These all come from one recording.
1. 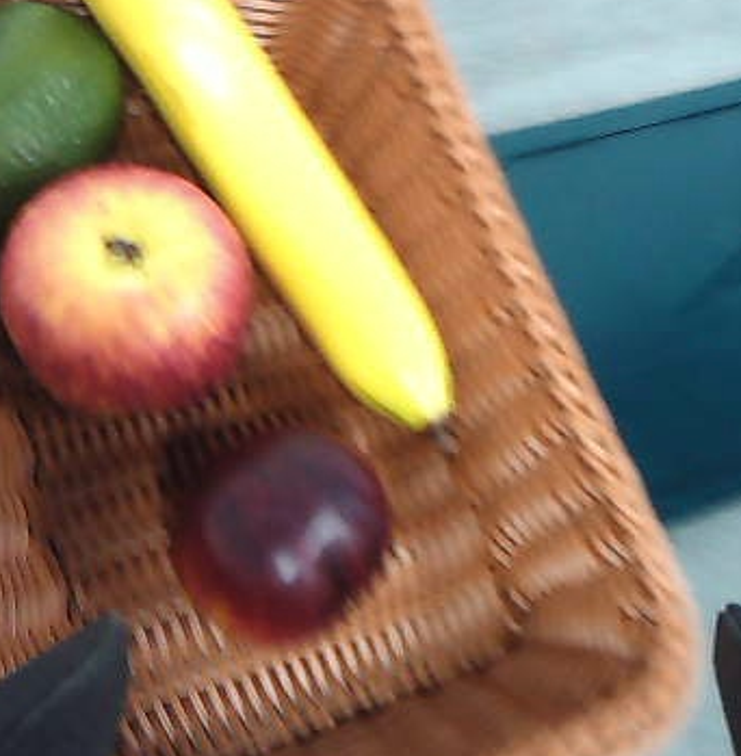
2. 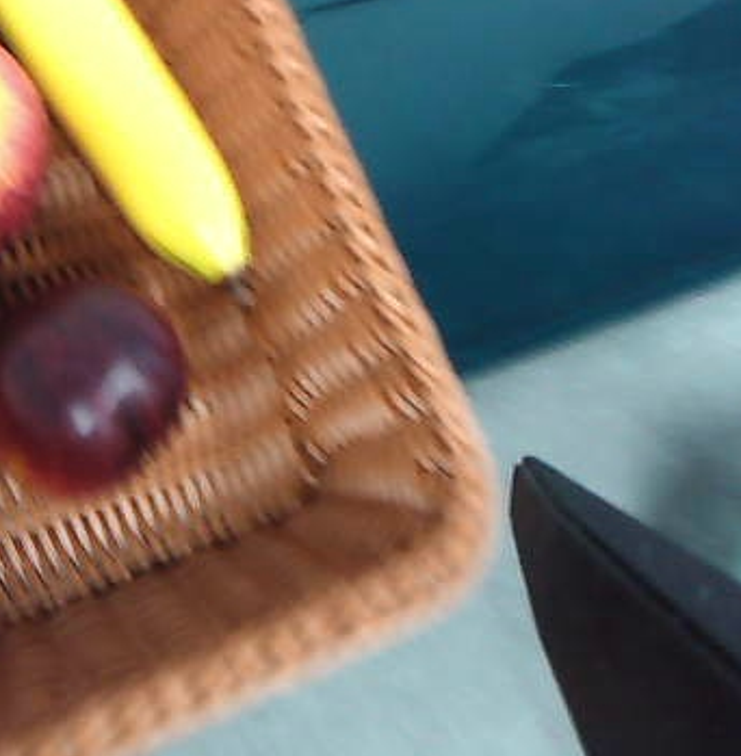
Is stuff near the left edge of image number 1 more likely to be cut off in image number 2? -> Yes
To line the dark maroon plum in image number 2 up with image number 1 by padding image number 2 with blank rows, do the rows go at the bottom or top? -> Top
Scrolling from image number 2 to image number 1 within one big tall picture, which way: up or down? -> Up
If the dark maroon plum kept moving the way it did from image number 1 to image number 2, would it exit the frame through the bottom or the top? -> The top
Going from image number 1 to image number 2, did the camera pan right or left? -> Right
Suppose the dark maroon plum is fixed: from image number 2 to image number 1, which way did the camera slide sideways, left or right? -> Left
